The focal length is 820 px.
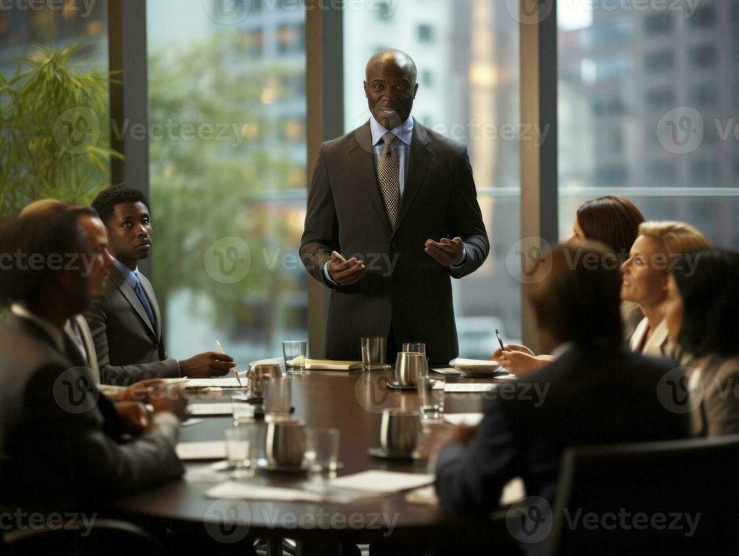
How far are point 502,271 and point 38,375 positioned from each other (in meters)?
3.72

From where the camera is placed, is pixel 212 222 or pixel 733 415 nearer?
pixel 733 415

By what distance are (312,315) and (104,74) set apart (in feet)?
5.96

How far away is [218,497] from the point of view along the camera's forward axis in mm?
1502

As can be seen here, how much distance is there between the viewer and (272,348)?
531cm

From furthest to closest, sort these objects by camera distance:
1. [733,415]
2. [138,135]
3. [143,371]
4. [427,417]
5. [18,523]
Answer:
[138,135] > [143,371] > [427,417] > [733,415] > [18,523]

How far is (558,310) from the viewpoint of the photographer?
1.54 metres

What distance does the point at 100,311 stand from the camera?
9.44 feet

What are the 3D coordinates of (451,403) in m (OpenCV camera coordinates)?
(0.24, 0.38, 2.44)

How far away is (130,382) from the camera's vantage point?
2740mm

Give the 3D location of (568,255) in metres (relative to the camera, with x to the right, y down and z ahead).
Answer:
(0.39, -0.04, 1.59)

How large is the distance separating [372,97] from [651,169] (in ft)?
7.02

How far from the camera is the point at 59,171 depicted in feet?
14.6

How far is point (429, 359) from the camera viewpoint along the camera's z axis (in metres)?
3.42

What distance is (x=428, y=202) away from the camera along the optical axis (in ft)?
11.6

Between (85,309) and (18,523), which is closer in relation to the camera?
(18,523)

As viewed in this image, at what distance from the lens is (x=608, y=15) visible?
480cm

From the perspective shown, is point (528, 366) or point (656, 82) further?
point (656, 82)

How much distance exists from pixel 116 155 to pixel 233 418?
111 inches

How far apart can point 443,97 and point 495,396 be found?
371 cm

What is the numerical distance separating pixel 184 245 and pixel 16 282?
360cm

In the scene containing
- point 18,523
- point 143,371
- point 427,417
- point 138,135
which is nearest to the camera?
point 18,523

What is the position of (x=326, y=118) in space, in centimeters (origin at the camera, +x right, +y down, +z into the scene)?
(-25, -94, 479)
